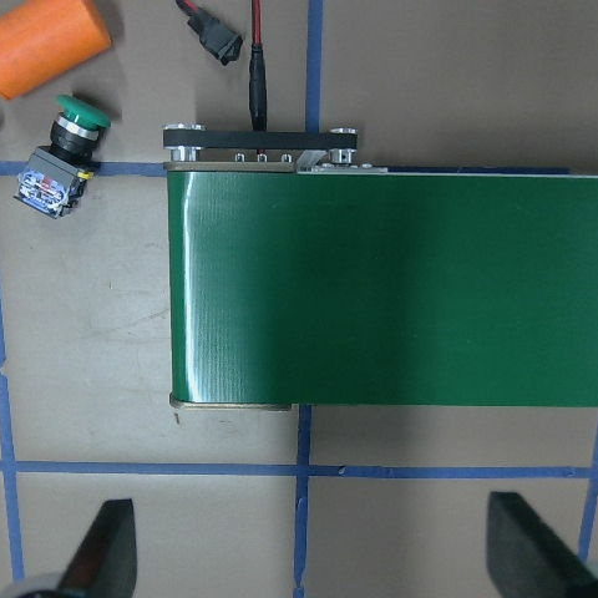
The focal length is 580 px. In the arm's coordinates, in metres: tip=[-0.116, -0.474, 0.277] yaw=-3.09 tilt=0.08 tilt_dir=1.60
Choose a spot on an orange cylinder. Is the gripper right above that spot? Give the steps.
Orange cylinder: at (40, 37)
Where the gripper would land: (283, 328)
Error right in the image: about -0.150 m
Error up in the image: about 0.184 m
Image right, in the arm's axes = (cos(yaw), sin(yaw)) = (cos(-3.09), sin(-3.09)) = (-0.999, -0.052)
Image up, in the arm's axes = (-sin(yaw), cos(yaw)) = (0.052, -0.999)
Move = error right * image right + error up * image up = -0.150 * (-0.999, -0.052) + 0.184 * (0.052, -0.999) = (0.159, -0.176) m
Target = tip + move = (-0.116, -0.474) + (0.159, -0.176) = (0.043, -0.650) m
Distance to move = sqrt(0.159^2 + (-0.176)^2) = 0.237 m
Lined up (within 0.02 m)? 0.237 >= 0.02, so no
